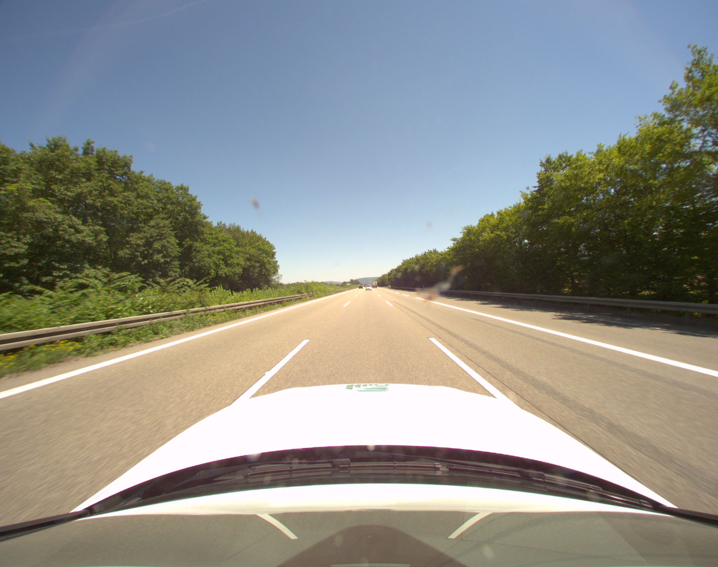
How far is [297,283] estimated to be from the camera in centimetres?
3372

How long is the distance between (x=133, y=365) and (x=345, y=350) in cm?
425

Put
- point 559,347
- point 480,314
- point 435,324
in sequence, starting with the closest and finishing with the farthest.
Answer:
point 559,347, point 435,324, point 480,314

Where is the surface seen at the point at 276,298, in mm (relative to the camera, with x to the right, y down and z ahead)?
(-6545, 1208, 19982)

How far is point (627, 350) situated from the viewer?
6.13 metres

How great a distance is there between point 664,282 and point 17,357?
21.3 meters

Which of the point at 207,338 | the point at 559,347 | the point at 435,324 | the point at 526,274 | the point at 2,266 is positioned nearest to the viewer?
the point at 559,347

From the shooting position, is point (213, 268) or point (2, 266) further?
point (213, 268)

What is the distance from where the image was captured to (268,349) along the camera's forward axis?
253 inches

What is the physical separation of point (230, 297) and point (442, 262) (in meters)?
34.6

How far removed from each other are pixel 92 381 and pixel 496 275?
30.3m

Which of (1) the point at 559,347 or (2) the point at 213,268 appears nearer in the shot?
(1) the point at 559,347

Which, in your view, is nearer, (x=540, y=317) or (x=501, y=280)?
(x=540, y=317)

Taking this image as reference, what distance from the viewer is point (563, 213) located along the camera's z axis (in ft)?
57.6

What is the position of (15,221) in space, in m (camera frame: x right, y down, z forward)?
(-33.33, -5.70, 25.68)

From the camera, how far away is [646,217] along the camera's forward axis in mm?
11122

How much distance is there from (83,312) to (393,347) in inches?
337

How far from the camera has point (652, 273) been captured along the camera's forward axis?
40.9 feet

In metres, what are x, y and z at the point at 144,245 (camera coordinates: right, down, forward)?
(-29.29, -4.75, 35.88)

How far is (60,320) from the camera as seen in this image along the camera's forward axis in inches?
234

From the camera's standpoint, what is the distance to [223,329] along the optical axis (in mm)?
9638

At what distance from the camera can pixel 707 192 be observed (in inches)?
378

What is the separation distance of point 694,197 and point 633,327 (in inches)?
257
